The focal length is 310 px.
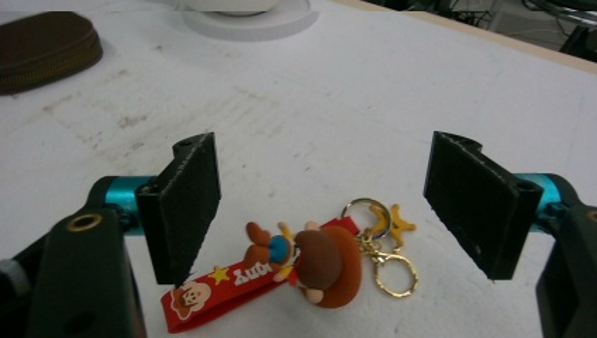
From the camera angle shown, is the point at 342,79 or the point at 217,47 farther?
the point at 217,47

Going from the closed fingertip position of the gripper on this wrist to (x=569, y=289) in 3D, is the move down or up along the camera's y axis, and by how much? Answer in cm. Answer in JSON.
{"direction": "down", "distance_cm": 1.8}

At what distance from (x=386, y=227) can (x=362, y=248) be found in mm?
21

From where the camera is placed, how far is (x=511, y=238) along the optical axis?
0.076m

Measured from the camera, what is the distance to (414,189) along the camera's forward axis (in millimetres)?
202

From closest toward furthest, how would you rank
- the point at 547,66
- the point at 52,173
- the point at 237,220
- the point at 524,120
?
the point at 237,220 < the point at 52,173 < the point at 524,120 < the point at 547,66

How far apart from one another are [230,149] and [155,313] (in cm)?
11.3

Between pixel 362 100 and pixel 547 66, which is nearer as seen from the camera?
pixel 362 100

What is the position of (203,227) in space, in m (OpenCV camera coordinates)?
(-0.031, 0.019, 0.099)

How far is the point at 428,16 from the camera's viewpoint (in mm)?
380

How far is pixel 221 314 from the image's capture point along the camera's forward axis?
149 millimetres

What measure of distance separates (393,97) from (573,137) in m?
0.142

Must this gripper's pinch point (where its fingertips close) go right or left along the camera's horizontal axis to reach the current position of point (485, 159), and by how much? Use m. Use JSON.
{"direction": "right", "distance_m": 0.045}

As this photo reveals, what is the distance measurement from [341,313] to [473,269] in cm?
7.8

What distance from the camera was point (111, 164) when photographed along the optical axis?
0.211 meters

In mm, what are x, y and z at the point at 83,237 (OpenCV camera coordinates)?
(-45, 14, 64)

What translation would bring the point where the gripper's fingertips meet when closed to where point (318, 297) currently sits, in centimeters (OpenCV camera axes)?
(0.1, 5.4, 3.1)

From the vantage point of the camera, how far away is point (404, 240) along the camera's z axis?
0.178 m

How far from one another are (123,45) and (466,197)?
0.353 metres

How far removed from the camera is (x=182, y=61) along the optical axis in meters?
0.299

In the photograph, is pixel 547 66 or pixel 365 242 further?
pixel 547 66

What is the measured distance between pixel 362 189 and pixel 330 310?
0.261 feet

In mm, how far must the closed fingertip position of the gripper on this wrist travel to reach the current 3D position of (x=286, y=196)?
86

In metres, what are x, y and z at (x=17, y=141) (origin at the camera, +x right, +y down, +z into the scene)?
(-0.207, -0.020, 0.224)

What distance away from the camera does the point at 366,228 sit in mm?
181

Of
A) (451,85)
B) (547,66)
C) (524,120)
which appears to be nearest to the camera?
(524,120)

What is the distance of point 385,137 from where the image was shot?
234mm
